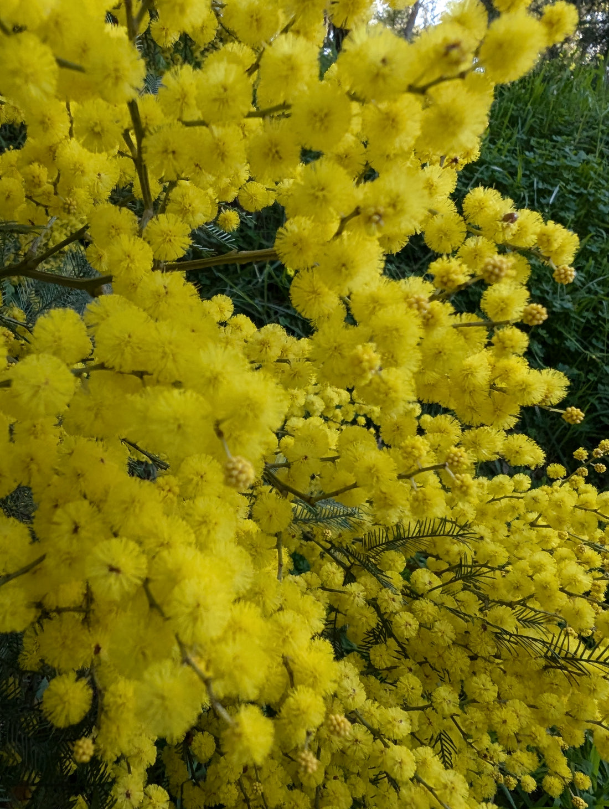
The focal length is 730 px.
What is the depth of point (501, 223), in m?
0.149
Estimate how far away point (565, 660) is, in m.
0.187
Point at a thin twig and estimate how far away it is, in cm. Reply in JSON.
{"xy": [140, 161], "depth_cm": 14.0}
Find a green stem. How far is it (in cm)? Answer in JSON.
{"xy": [221, 259], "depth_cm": 14.3}
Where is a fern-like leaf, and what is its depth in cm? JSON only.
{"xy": [416, 535], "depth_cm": 19.8}
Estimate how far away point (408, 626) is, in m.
0.193
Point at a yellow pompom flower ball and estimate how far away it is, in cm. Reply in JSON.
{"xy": [41, 386], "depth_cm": 11.1}
